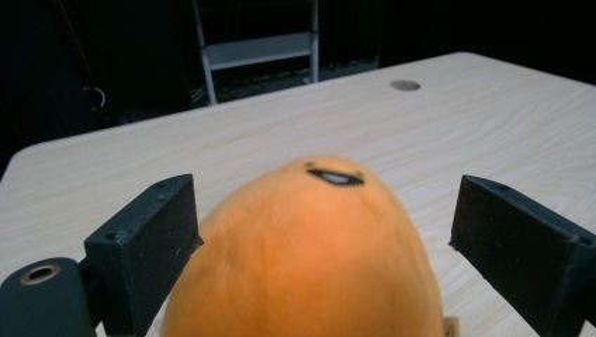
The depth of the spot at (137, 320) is 0.064 m.
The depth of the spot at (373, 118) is 0.417 m.
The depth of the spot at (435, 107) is 0.437 m.
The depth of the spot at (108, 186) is 0.315 m.
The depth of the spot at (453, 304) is 0.202 m.
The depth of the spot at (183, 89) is 1.594 m.
